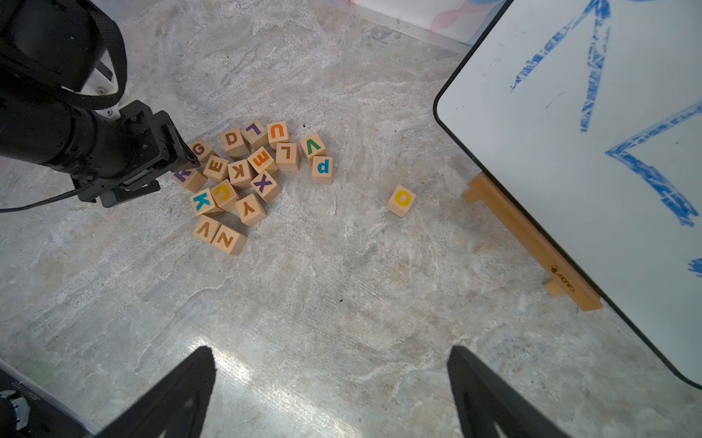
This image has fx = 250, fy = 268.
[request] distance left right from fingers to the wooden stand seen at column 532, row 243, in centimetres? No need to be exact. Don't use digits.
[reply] right: twenty-four centimetres
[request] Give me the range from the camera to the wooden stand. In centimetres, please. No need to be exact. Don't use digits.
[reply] thirty centimetres
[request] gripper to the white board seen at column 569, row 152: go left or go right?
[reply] right
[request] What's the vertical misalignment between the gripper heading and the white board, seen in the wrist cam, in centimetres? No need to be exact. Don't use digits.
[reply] up: three centimetres
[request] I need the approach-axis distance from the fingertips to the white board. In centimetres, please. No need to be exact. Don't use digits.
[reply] twenty centimetres
